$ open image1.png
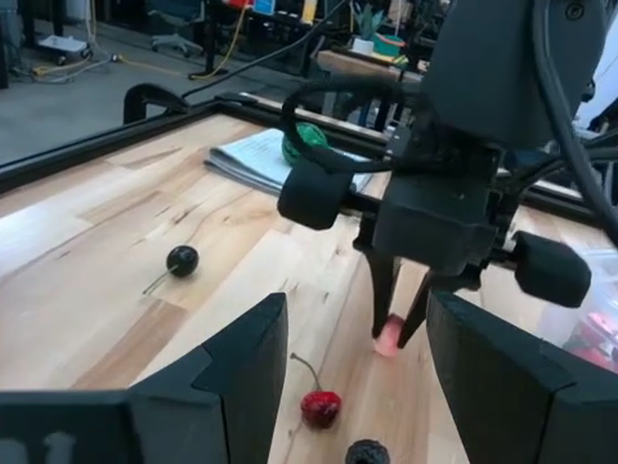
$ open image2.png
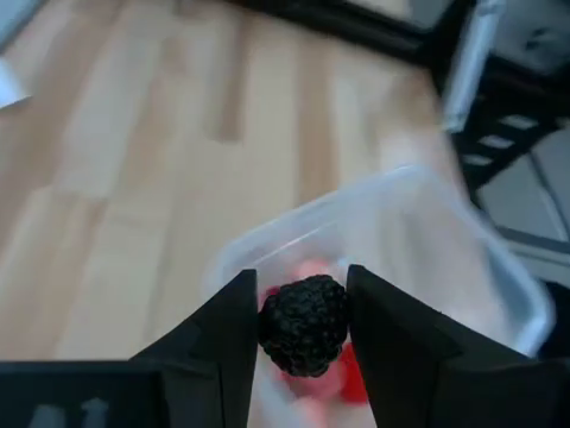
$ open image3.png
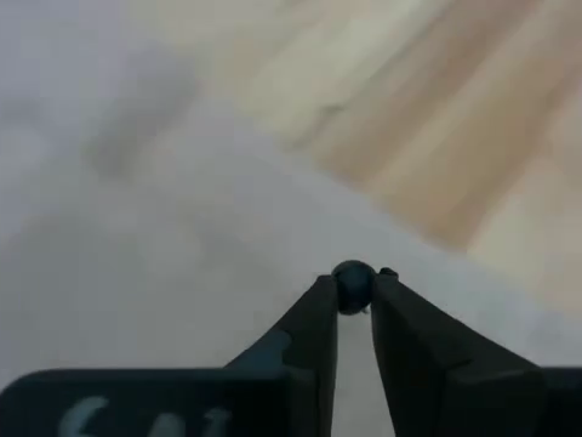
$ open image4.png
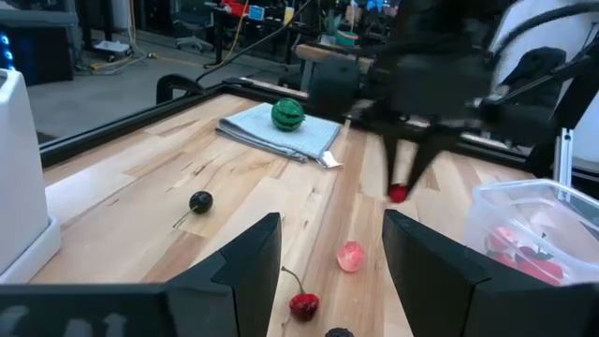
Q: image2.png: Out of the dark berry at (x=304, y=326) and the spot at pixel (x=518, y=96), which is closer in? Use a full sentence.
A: Of the two, the dark berry at (x=304, y=326) and the spot at pixel (x=518, y=96), the one nearest the camera is the dark berry at (x=304, y=326).
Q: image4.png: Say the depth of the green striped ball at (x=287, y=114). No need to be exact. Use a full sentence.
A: The range from the camera to the green striped ball at (x=287, y=114) is 22 inches.
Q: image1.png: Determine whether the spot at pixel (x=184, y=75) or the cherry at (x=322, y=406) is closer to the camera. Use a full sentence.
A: Checking the spot at pixel (x=184, y=75) against the cherry at (x=322, y=406), the one with less depth is the cherry at (x=322, y=406).
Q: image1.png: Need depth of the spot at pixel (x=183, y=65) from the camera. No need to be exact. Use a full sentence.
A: The distance between the lens and the spot at pixel (x=183, y=65) is 164 inches.
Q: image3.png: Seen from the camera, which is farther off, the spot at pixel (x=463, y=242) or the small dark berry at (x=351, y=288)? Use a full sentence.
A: Between the spot at pixel (x=463, y=242) and the small dark berry at (x=351, y=288), the greater distance from the camera belongs to the spot at pixel (x=463, y=242).
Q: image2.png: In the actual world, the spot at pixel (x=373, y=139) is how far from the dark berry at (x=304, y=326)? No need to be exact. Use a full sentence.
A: From the spot at pixel (x=373, y=139) to the dark berry at (x=304, y=326) it is 13 inches.
